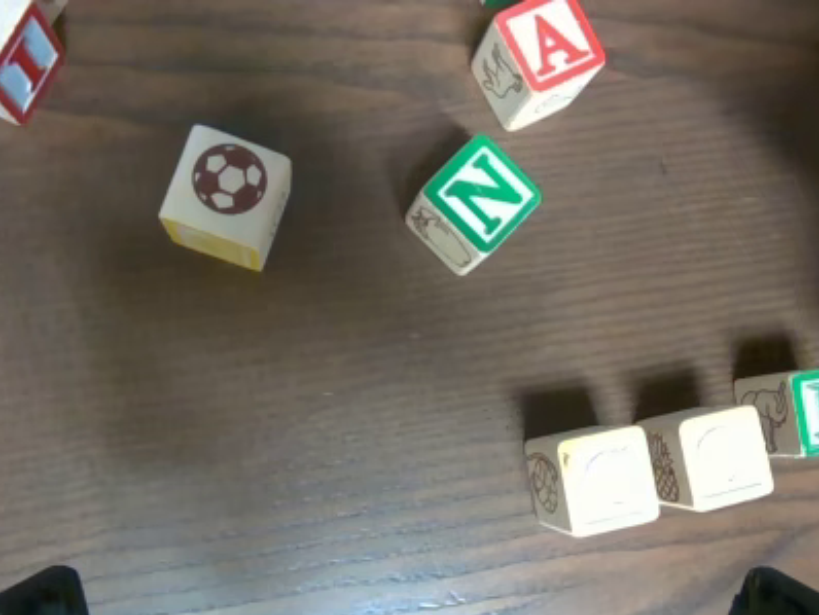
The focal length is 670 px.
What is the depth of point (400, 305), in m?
0.23
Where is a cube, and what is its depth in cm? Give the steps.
Pixel: (227, 196)
Endpoints: (173, 178), (280, 216)
Size in the image = √((280 - 173)² + (216 - 178)²) = 114 px
True size ≈ 3.2 cm
Depth = focal length × true size / size in the image = 670 × 3.2 / 114 = 18.8 cm
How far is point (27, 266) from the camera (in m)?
0.21
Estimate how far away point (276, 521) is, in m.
0.22
